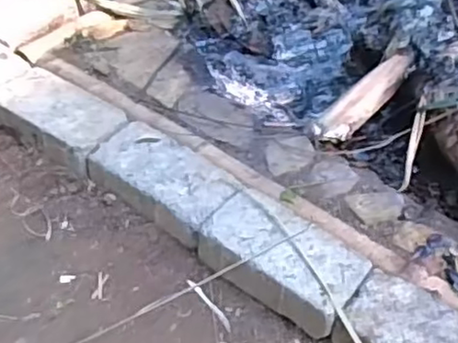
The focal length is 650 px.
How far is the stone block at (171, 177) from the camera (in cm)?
95.3
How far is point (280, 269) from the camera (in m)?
0.834
